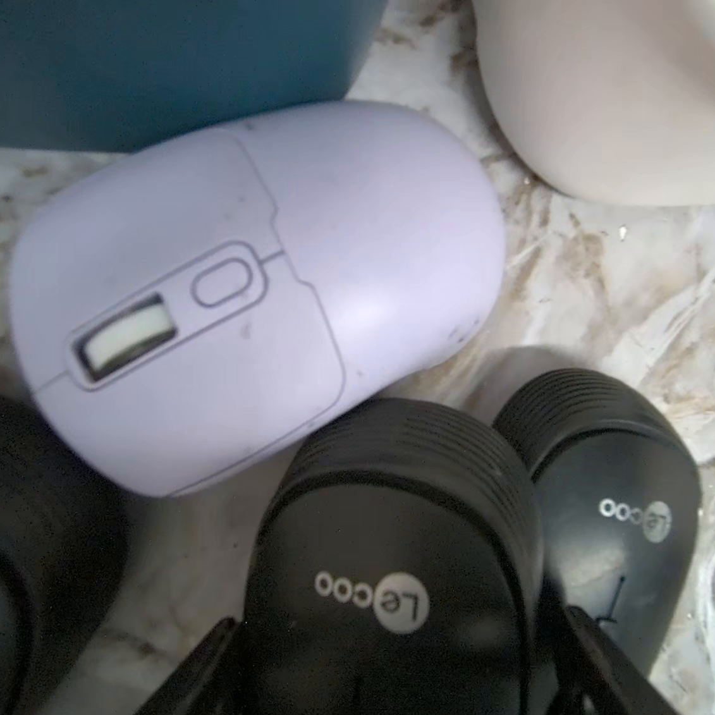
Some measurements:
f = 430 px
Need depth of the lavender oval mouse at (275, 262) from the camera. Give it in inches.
2.8
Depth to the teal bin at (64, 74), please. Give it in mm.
68
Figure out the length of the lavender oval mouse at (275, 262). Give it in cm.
9.8
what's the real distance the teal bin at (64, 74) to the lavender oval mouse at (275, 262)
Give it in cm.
4.3
